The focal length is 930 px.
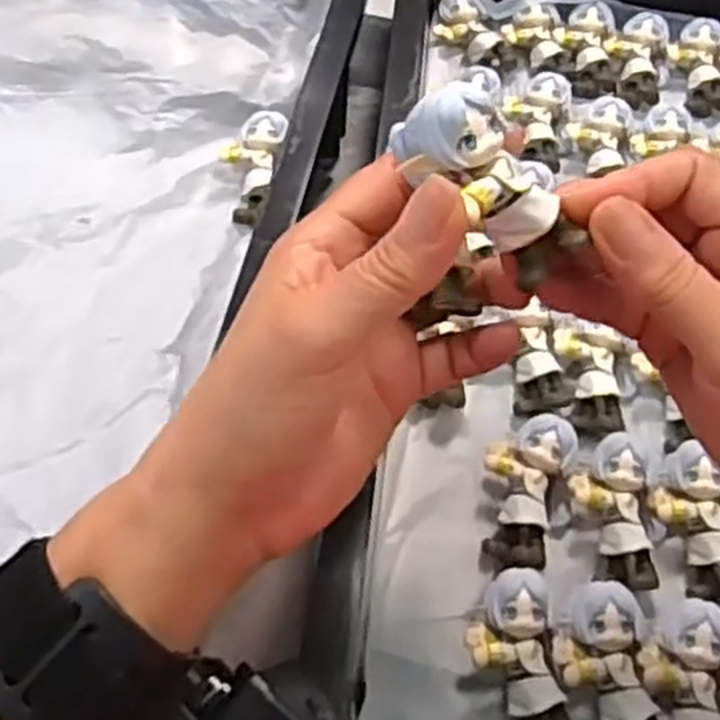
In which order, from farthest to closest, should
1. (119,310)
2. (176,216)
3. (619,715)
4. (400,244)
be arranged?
(176,216)
(119,310)
(619,715)
(400,244)

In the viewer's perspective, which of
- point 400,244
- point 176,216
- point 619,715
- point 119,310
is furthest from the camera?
point 176,216

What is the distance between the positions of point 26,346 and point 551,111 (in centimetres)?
28.5

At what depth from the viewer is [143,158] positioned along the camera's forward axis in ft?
1.550

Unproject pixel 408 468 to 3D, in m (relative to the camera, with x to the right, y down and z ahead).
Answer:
(0.022, 0.044, 0.415)

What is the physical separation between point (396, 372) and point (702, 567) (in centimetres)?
18.3

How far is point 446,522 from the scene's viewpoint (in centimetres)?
40.7

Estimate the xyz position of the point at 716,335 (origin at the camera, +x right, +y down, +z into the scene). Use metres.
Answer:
(0.098, -0.007, 0.251)

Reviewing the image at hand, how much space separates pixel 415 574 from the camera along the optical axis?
39.8 cm

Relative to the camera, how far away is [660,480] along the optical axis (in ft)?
1.308

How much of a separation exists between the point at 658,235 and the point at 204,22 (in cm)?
31.6

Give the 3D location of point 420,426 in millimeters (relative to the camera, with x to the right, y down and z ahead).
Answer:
(28, 27, 423)

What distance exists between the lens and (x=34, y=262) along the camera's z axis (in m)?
0.437

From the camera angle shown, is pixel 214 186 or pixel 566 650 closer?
pixel 566 650

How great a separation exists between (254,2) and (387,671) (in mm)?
328

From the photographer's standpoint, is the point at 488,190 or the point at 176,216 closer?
the point at 488,190

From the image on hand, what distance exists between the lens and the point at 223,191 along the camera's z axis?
47.7 centimetres

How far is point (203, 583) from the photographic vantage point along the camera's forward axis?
0.255m

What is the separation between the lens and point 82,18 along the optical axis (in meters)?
0.487

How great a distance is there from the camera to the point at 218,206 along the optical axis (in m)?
0.479

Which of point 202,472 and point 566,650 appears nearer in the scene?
point 202,472

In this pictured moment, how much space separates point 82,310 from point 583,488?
22.7 centimetres

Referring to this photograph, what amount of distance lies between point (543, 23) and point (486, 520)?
0.281m
